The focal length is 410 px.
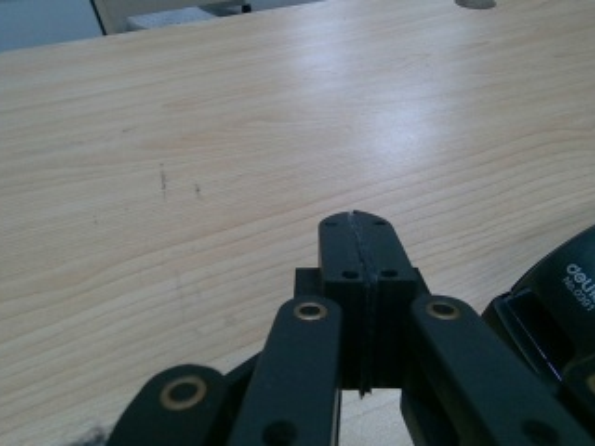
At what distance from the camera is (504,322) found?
169 millimetres

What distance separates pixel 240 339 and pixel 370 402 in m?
0.07

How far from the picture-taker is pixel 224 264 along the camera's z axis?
22.2 cm

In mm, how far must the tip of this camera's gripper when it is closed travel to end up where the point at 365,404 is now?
88

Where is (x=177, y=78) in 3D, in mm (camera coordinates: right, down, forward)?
(-110, -133, 373)

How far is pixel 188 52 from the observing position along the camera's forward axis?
413 mm

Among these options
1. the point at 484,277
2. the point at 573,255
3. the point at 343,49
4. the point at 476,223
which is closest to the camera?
the point at 573,255

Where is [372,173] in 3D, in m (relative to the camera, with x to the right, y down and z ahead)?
(0.051, -0.033, 0.269)

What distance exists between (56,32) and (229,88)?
114.2 cm

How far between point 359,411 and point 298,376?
0.12 m

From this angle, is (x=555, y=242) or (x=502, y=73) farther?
(x=502, y=73)

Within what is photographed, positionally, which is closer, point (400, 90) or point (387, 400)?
point (387, 400)

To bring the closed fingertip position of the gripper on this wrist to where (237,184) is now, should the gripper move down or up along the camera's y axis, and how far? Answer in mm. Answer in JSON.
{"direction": "up", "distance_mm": 32}

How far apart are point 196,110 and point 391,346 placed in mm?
297

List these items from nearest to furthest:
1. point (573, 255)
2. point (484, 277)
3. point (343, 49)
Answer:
point (573, 255)
point (484, 277)
point (343, 49)

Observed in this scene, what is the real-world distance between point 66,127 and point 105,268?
162 mm

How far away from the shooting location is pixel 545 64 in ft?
1.21

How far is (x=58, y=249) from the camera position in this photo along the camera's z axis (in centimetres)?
23.5

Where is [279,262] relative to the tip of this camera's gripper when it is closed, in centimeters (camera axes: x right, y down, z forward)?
(-2.2, 1.4, 10.8)

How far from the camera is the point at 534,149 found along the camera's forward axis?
0.28 metres

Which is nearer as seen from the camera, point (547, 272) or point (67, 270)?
point (547, 272)

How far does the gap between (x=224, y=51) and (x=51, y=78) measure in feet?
0.54

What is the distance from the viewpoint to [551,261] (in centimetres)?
15.3

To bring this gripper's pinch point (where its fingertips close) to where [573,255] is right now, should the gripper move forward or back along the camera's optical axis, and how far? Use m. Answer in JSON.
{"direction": "forward", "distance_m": 0.034}

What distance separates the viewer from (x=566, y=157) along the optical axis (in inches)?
10.73

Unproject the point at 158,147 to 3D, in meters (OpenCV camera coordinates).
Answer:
(-0.102, -0.056, 0.300)

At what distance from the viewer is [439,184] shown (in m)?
0.26
